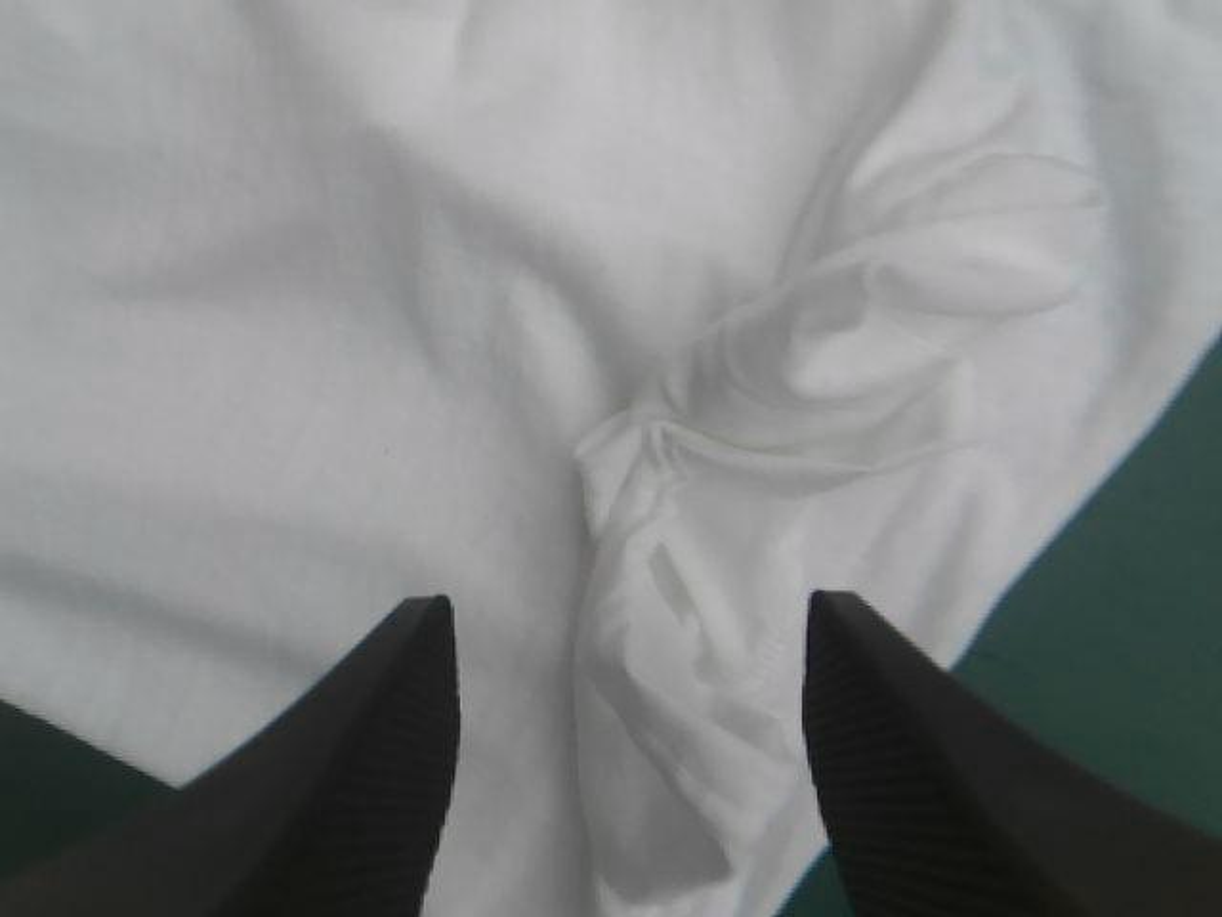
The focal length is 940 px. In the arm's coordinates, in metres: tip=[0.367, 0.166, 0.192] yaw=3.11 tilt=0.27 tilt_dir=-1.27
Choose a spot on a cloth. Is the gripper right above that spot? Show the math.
Cloth: at (346, 262)
Where the gripper would land: (651, 507)
Gap right in the image ≈ -0.070 m
Gap up in the image ≈ 0.055 m
Image right, in the arm's axes = (cos(yaw), sin(yaw)) = (cos(3.11), sin(3.11)) = (-1.000, 0.032)
Image up, in the arm's axes = (-sin(yaw), cos(yaw)) = (-0.032, -1.000)
Move = gap right × image right + gap up × image up = -0.070 × (-1.000, 0.032) + 0.055 × (-0.032, -1.000) = (0.068, -0.057) m
Target = tip + move = (0.367, 0.166) + (0.068, -0.057) = (0.435, 0.109) m
Distance to move = √(0.068² + (-0.057)²) = 0.089 m
Lined up (within 0.02 m)? 0.089 ≥ 0.02, so no
